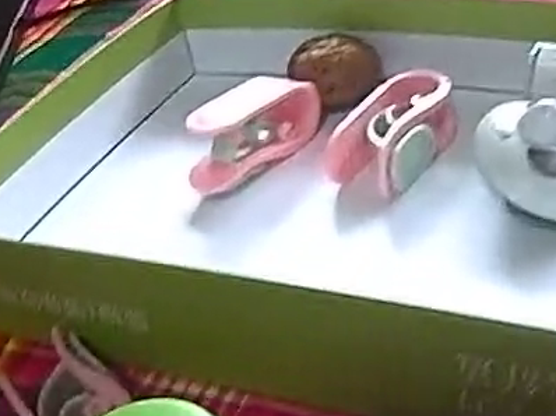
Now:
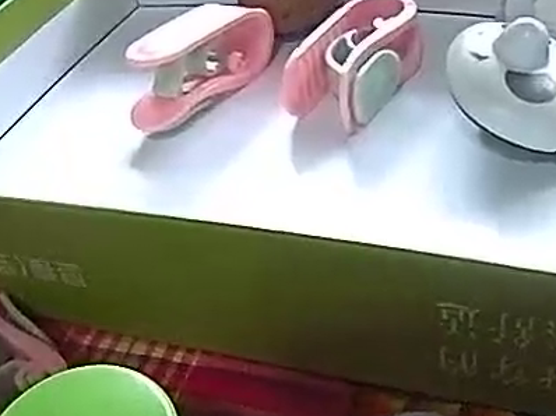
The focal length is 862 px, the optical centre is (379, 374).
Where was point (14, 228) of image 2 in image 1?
[82, 276]
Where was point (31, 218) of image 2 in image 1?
[103, 269]
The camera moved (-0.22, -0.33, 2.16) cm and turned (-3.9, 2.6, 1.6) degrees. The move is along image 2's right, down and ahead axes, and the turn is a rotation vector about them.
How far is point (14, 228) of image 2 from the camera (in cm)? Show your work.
In image 1: (82, 276)
Lens distortion: too large to triangulate
Estimated depth ≈ 15.5 cm
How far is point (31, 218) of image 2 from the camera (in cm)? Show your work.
In image 1: (103, 269)
Lens distortion: too large to triangulate
Estimated depth ≈ 15.1 cm
